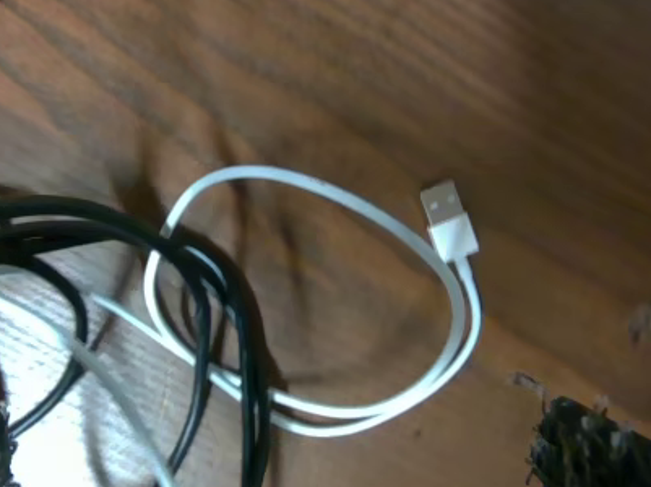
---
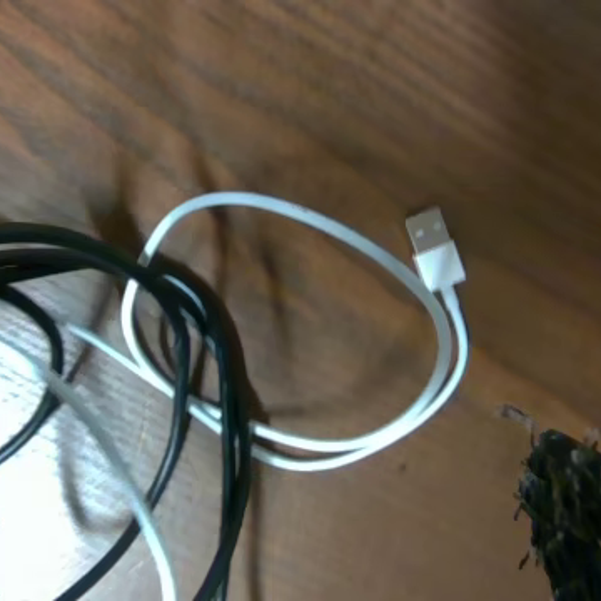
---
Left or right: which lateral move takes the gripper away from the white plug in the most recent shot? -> Left.
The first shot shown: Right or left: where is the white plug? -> Right.
